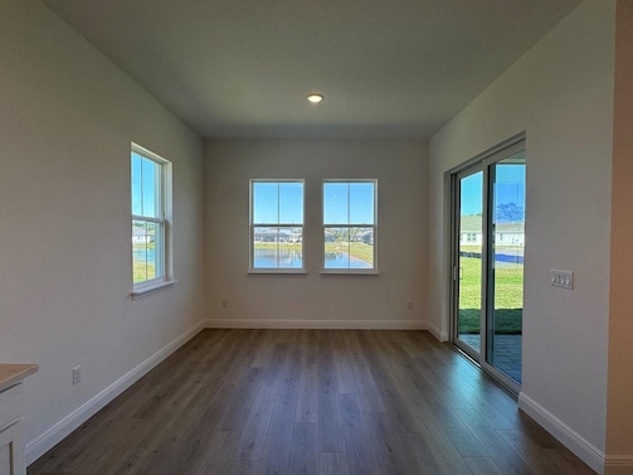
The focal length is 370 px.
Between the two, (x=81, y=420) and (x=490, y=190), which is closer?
(x=81, y=420)

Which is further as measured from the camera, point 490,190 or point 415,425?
point 490,190

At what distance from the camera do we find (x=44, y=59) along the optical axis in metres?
2.26

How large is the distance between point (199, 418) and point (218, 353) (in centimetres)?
159

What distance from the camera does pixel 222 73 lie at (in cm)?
319

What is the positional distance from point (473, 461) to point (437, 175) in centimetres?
364

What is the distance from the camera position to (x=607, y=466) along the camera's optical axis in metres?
2.02

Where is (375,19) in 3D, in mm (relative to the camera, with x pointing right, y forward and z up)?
(382, 2401, 1407)

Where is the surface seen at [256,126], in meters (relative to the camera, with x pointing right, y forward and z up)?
(-0.78, 4.76, 1.43)

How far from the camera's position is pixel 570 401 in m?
2.31

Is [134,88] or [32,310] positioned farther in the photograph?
[134,88]

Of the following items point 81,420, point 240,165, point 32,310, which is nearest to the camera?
point 32,310

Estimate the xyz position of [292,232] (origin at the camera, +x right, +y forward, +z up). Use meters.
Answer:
(-0.36, 5.46, 0.07)

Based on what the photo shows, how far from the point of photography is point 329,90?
356 cm

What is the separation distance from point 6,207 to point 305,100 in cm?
273

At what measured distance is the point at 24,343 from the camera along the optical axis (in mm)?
2073

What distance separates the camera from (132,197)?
3477mm

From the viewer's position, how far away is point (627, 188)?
2024 mm

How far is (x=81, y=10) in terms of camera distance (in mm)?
2322

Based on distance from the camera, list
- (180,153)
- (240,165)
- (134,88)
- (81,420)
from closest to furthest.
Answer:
(81,420) → (134,88) → (180,153) → (240,165)

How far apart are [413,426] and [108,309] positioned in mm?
2513

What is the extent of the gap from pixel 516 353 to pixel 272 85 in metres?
3.34

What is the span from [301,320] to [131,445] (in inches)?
127
